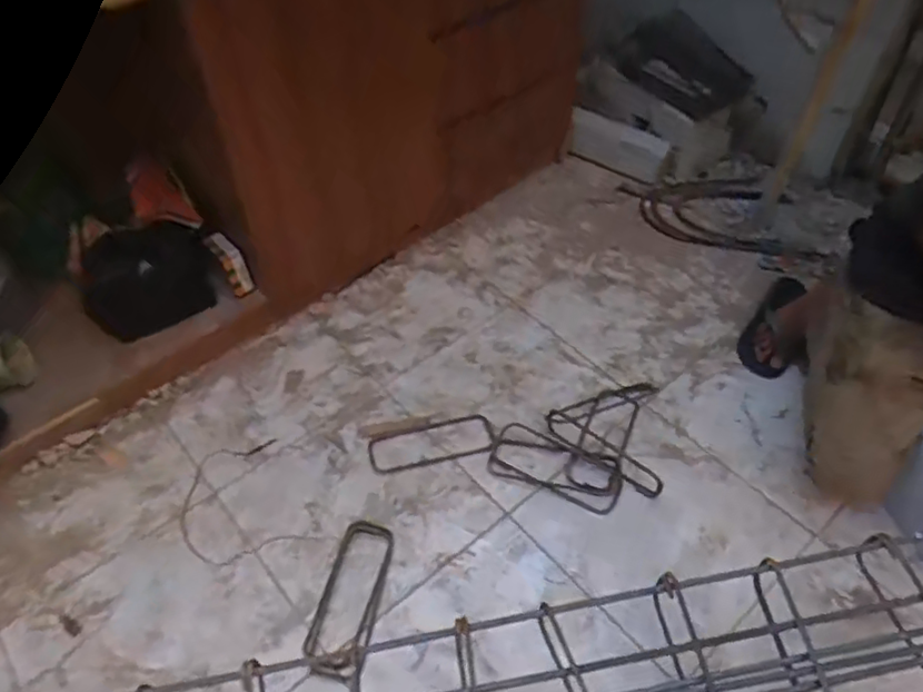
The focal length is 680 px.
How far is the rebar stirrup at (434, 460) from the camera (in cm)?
138.7
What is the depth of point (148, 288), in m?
1.436
